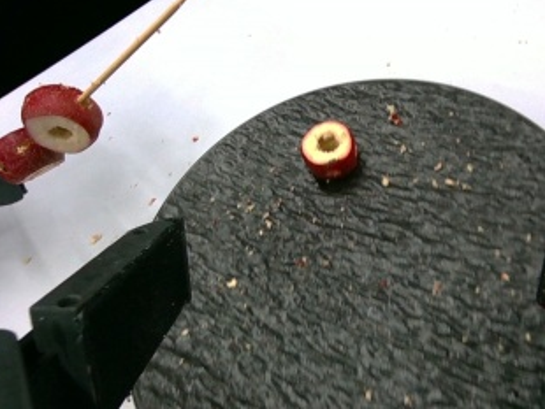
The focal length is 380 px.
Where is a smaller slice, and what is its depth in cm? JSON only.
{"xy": [20, 158], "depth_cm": 17.8}
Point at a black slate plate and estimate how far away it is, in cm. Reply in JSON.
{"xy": [363, 308], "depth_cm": 16.3}
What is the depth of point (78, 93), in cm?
17.0
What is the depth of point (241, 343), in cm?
16.6
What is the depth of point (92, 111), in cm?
17.4
